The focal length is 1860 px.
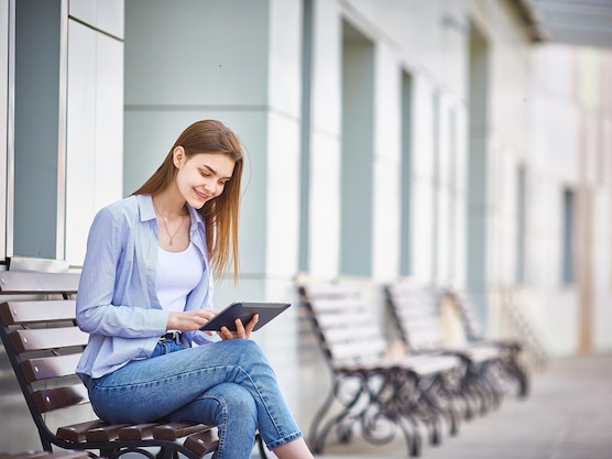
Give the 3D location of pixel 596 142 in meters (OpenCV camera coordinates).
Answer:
(5.74, -1.72, 36.87)

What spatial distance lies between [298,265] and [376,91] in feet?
10.1

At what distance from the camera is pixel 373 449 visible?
11356 mm

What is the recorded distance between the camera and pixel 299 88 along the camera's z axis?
1142 centimetres

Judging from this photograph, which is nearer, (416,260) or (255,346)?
(255,346)

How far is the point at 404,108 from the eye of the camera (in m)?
17.0

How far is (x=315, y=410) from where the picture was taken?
12.0m

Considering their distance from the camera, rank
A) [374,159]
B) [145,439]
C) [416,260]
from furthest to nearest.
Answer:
[416,260] > [374,159] > [145,439]

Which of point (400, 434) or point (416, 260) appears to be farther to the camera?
point (416, 260)

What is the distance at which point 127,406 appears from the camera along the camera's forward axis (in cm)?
581

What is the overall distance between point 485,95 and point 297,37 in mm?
12716

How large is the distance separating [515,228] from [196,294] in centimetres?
2092

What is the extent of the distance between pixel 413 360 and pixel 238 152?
21.8ft

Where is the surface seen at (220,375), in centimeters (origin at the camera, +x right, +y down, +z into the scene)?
(-26, 45, 579)

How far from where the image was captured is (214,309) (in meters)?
5.91

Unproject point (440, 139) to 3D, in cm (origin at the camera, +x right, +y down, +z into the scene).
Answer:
(137, -91, 1887)

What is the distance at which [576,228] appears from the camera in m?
35.5

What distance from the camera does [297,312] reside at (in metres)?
11.3

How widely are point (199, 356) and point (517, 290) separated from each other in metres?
21.2

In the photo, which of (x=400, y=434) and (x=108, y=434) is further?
(x=400, y=434)

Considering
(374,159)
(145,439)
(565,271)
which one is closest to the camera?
(145,439)

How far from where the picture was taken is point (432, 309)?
674 inches

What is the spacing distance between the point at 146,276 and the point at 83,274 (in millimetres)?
248
